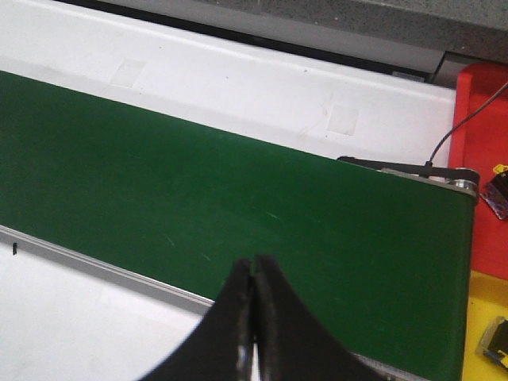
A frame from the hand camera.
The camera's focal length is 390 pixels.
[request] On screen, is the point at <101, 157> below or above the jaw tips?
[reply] above
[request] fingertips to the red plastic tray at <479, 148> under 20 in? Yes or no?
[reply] yes
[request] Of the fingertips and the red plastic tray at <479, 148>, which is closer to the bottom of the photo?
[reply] the fingertips
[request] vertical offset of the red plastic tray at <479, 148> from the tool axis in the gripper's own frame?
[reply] down: 1.8 in
